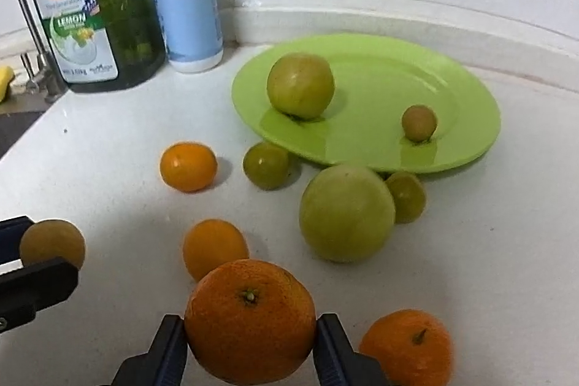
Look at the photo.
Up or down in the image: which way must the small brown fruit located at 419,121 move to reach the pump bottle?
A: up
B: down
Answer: A
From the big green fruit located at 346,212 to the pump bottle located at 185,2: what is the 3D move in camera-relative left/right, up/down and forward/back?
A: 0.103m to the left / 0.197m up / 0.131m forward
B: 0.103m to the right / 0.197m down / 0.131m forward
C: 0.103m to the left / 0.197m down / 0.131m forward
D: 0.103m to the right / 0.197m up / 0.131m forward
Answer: A
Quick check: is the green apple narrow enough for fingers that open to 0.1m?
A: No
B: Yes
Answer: B
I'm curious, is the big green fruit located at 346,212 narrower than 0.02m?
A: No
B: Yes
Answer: A
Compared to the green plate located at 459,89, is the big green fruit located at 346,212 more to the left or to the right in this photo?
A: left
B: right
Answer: A
